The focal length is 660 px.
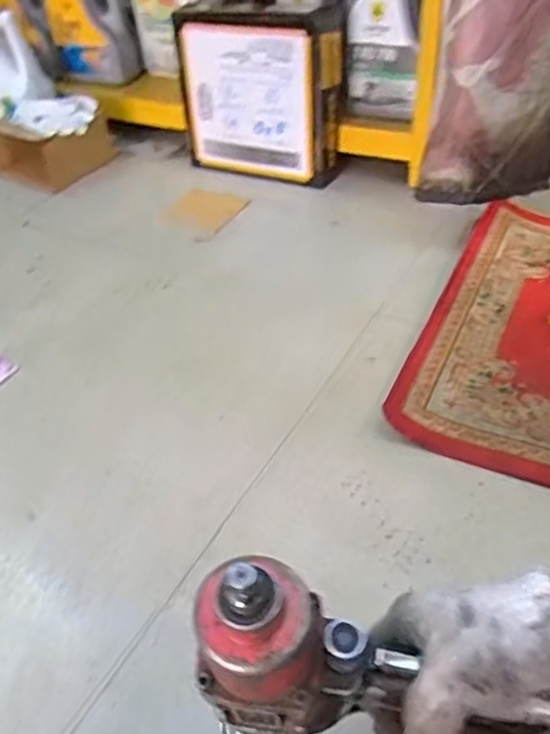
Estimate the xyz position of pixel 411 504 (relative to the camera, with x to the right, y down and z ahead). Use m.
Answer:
(0.154, 0.157, 0.756)

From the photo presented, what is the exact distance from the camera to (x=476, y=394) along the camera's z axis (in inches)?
34.86

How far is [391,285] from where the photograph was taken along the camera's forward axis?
3.631 ft

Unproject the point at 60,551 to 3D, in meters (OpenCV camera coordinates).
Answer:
(-0.244, 0.210, 0.734)

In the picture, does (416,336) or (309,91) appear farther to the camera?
(309,91)

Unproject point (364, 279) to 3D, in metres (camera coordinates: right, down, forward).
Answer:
(0.151, -0.148, 1.145)

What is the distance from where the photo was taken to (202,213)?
1.315 m

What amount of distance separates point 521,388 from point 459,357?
9.3 centimetres

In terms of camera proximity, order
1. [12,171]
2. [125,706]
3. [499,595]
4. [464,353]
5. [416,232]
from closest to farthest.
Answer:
[499,595], [125,706], [464,353], [416,232], [12,171]

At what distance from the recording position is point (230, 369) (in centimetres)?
97.8

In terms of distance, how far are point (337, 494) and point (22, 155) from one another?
1.123m

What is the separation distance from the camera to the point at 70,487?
801mm

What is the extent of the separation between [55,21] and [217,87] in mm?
539

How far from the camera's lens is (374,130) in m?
1.319

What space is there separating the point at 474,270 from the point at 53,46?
1263 mm

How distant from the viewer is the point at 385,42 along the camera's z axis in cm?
126.4

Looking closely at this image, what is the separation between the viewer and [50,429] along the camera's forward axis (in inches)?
34.99

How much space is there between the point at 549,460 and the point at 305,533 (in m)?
0.303

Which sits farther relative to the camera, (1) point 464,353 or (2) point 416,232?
(2) point 416,232

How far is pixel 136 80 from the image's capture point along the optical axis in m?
1.746

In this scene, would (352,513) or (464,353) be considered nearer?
(352,513)

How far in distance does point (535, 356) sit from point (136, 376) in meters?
0.567

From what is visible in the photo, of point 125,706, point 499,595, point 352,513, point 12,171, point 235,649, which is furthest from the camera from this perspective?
point 12,171
